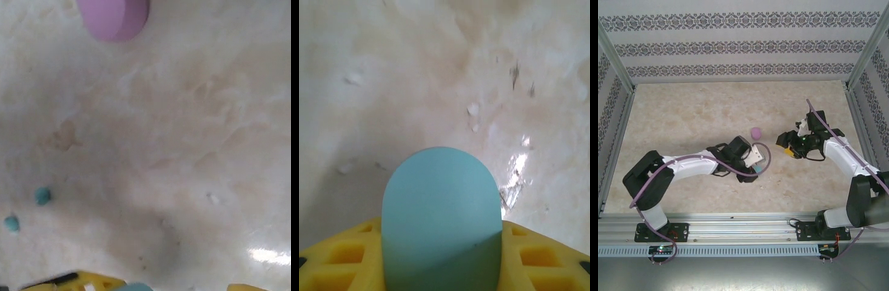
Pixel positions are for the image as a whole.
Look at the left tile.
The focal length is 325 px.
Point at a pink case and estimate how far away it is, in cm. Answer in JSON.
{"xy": [113, 5], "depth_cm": 18.8}
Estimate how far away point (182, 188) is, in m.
0.222
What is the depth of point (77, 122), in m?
0.284
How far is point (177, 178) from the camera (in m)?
0.222
